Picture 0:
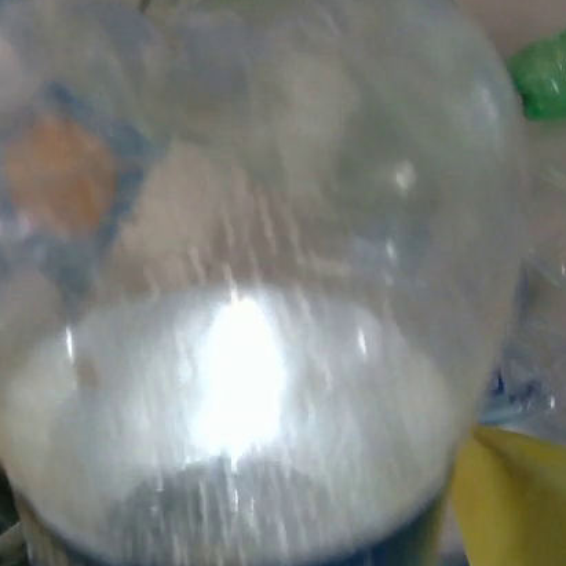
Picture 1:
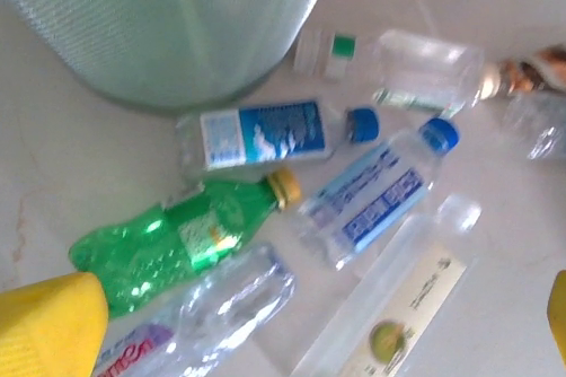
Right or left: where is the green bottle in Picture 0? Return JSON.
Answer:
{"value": "right"}
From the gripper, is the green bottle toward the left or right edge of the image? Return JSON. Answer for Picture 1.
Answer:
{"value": "left"}
